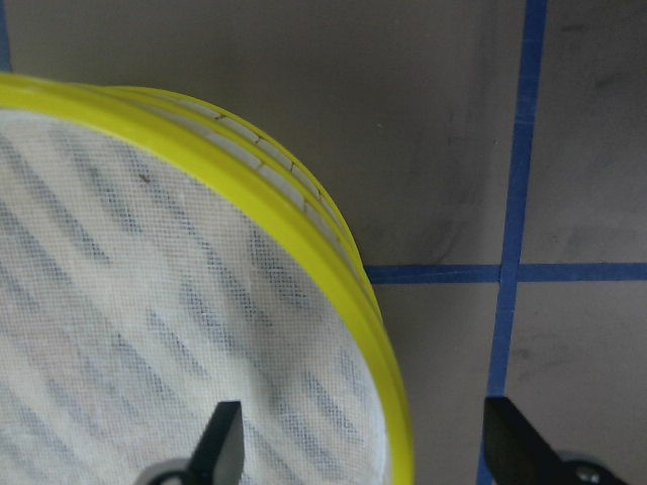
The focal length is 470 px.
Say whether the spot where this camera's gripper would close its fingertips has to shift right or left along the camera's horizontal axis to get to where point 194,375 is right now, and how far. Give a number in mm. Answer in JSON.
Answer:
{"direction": "left", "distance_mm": 59}

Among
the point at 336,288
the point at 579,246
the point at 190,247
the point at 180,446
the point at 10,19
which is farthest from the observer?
the point at 579,246

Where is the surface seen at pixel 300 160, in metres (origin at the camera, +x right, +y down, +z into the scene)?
(-0.012, -0.040, 0.228)

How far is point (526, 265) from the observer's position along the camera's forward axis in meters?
0.247

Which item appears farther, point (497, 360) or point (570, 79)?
point (497, 360)

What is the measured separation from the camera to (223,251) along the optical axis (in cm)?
15.3

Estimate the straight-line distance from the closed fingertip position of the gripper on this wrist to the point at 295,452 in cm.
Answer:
3.2

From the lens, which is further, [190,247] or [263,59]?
[263,59]

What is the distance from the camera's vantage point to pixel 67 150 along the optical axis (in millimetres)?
141

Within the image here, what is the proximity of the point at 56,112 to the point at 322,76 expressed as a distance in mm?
138

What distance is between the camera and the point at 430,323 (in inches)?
9.98

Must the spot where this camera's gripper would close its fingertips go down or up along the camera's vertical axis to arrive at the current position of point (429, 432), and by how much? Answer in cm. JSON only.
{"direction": "down", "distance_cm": 5.2}

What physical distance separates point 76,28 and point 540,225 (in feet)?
0.789

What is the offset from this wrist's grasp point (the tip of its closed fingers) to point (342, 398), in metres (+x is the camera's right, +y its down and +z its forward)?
(-0.006, -0.004, 0.003)

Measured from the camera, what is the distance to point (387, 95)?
0.222 meters

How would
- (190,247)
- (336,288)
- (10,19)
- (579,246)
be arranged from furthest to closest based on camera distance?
(579,246) → (10,19) → (190,247) → (336,288)

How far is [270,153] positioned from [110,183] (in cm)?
7.5

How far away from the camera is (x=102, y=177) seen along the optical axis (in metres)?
0.145

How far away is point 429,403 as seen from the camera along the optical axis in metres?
0.266

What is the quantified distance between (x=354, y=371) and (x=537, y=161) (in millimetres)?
148

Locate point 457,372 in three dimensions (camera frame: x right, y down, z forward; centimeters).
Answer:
(7.3, 7.2, 26.2)

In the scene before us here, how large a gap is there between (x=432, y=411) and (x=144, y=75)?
231 millimetres

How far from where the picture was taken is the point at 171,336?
0.547 feet

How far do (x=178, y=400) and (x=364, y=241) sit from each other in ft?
0.379

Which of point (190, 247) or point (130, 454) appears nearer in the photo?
point (190, 247)

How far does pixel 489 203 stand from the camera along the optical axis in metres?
0.238

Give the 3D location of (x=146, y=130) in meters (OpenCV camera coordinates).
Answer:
(-0.040, -0.025, 0.105)
